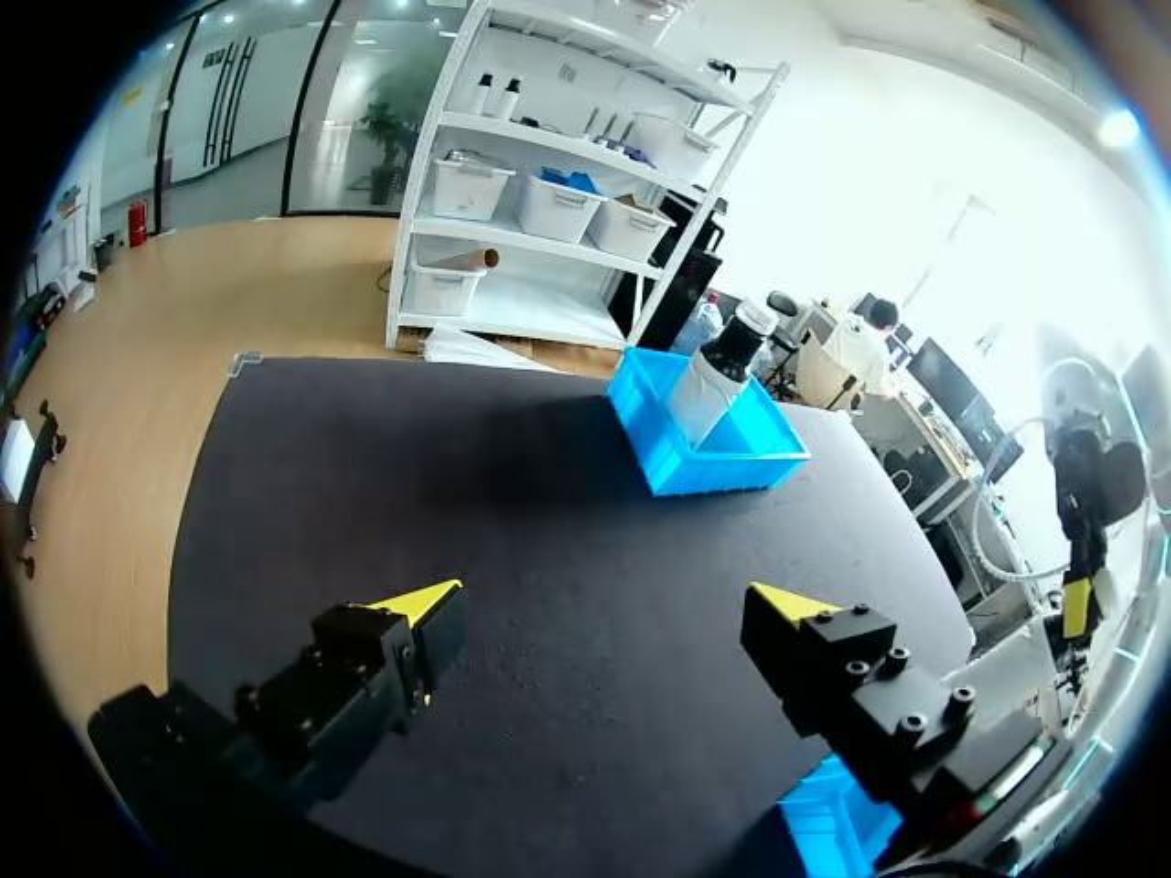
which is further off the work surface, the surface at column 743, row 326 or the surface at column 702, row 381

surface at column 743, row 326

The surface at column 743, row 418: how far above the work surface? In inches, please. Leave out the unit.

0.9

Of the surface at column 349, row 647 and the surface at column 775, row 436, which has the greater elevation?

surface at column 349, row 647

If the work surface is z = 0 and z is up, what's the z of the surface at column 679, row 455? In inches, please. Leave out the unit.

2.5

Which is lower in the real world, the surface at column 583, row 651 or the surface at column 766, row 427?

surface at column 583, row 651

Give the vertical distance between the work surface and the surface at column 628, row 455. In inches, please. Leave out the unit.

0.0

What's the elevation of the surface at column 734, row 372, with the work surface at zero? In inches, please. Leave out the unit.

5.4

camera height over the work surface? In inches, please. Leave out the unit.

10.8

